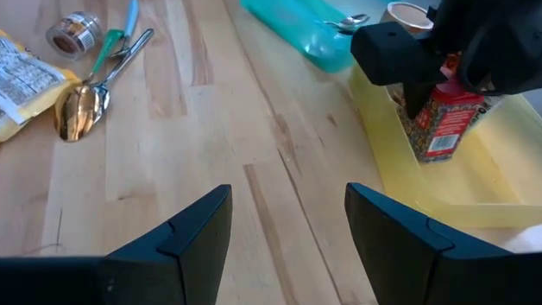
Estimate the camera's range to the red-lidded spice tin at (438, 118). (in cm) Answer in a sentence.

The photo places the red-lidded spice tin at (438, 118) at a depth of 26.8cm.

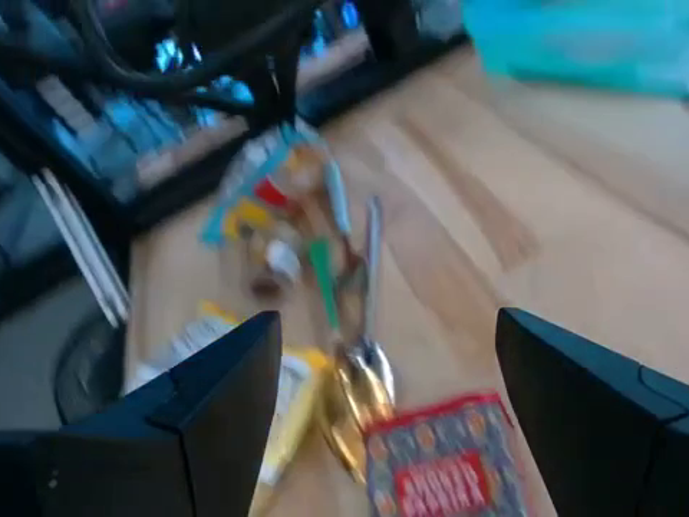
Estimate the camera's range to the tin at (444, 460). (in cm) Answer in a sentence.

The photo places the tin at (444, 460) at a depth of 19.1cm.

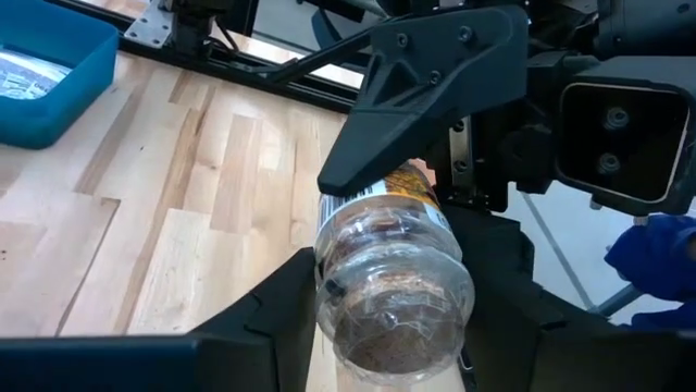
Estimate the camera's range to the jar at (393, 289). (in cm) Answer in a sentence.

The photo places the jar at (393, 289) at a depth of 7.4cm.

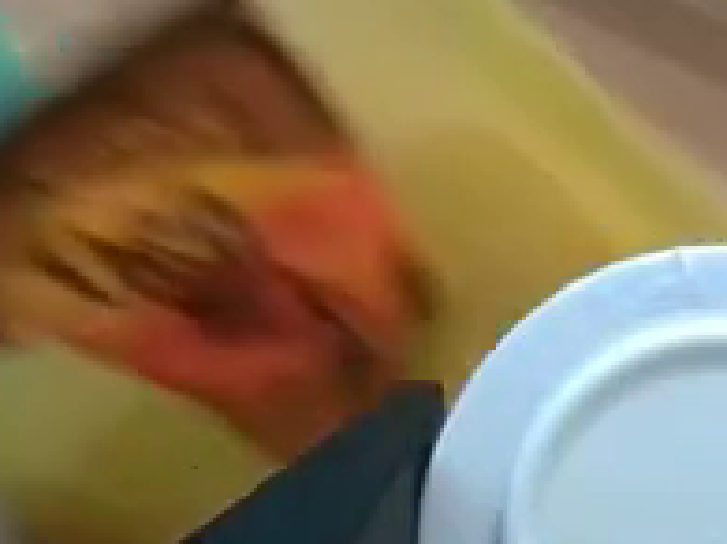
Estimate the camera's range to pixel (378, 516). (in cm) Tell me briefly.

The photo places pixel (378, 516) at a depth of 8.1cm.

